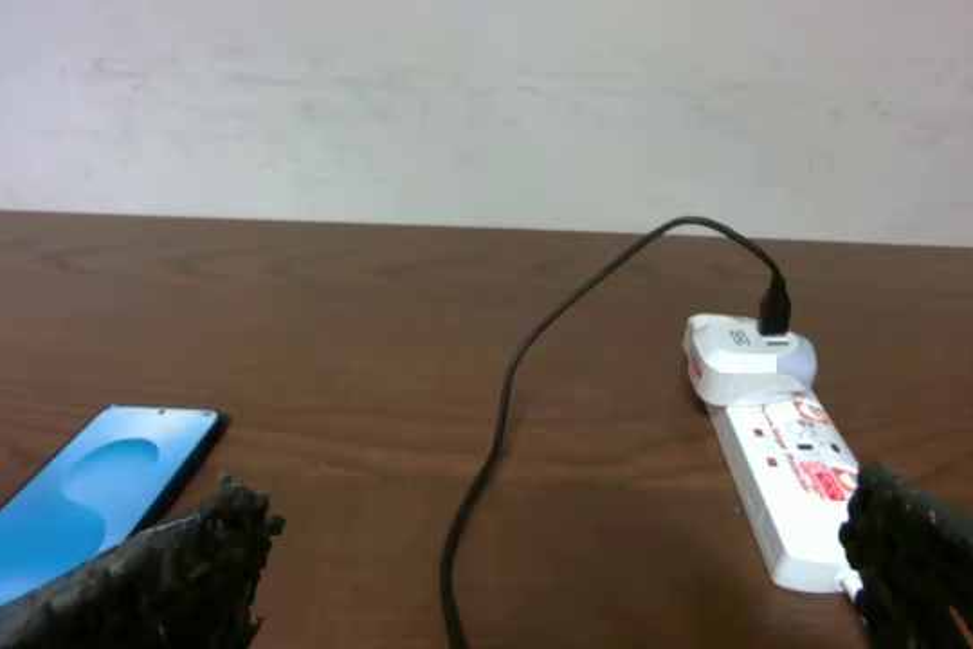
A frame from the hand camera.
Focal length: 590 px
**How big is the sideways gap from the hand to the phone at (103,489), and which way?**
22.2 cm to the left.

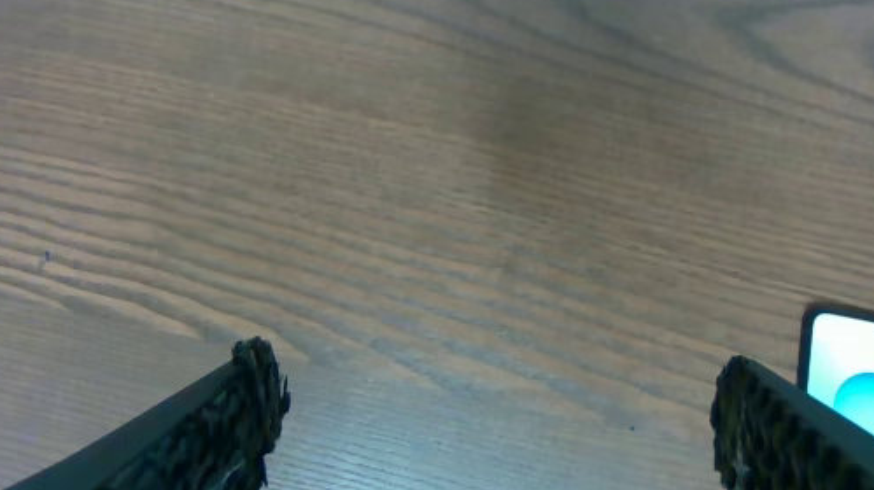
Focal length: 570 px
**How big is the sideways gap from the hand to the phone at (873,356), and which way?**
20.1 cm to the right.

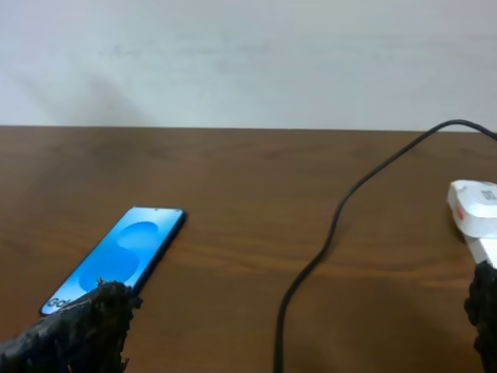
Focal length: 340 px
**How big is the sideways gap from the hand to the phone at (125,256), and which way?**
16.5 cm to the left.

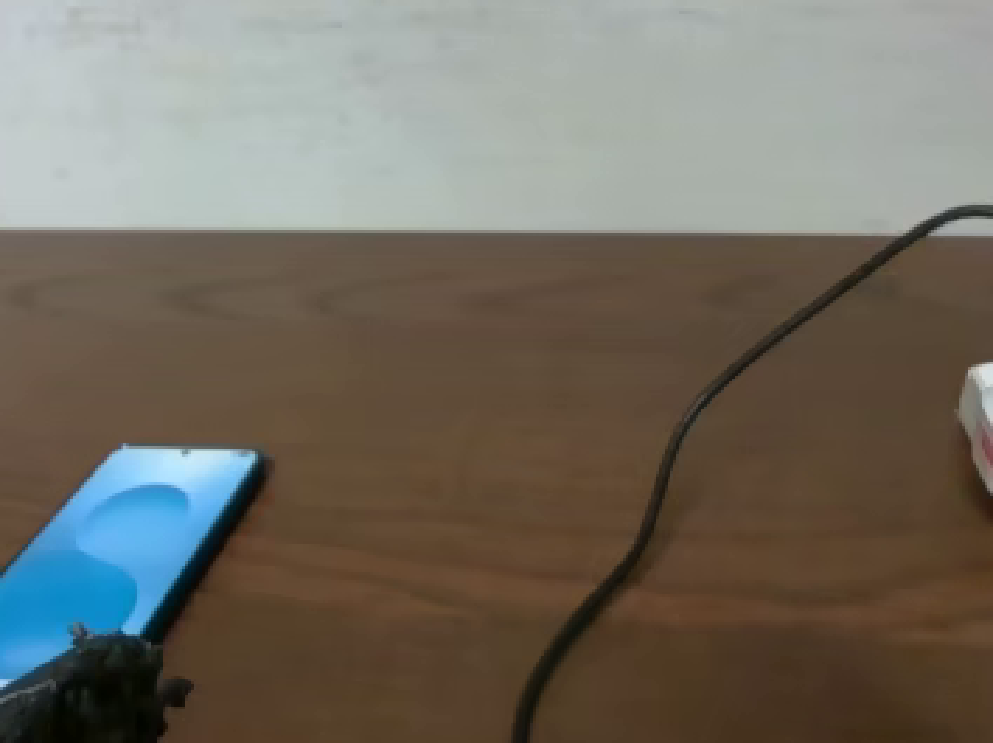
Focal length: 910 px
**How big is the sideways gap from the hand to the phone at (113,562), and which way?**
18.0 cm to the left.

